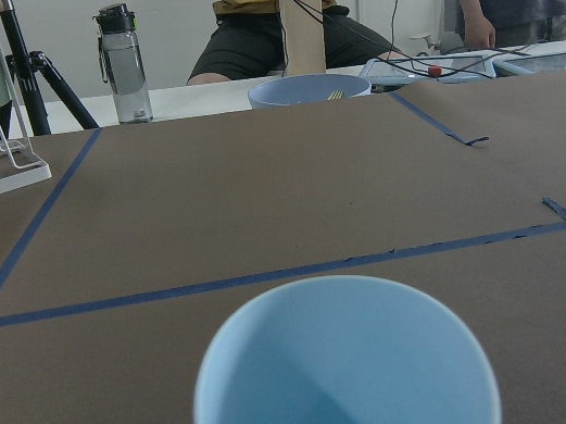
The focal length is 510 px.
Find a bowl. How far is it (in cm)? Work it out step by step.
Pixel: (297, 89)
Edges: (247, 95), (368, 82)
Apparent size = √((368 - 247)² + (95 - 82)²) = 122 px
Physical size ≈ 19.8 cm
Depth = focal length · physical size / apparent size = 510 · 19.8 / 122 = 82.8 cm
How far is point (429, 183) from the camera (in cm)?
43.5
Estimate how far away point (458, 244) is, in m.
0.346
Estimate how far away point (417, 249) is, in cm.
34.3
